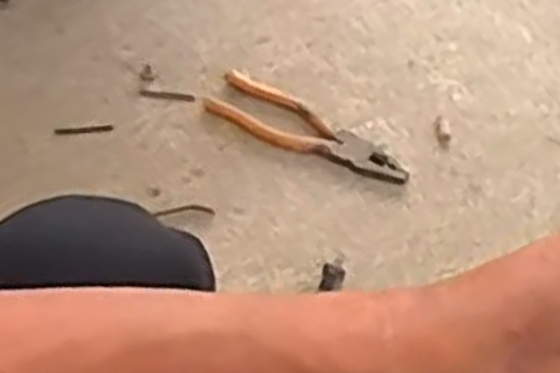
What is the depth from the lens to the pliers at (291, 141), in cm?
86.1
